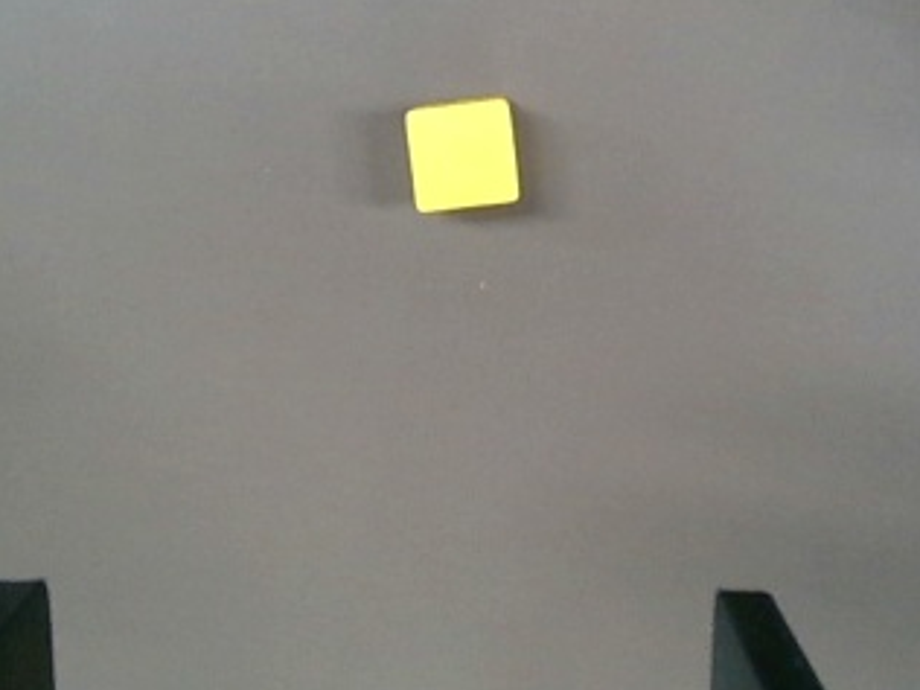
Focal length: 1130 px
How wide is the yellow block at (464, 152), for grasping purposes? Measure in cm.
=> ~4.9 cm
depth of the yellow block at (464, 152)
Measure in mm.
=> ~544 mm
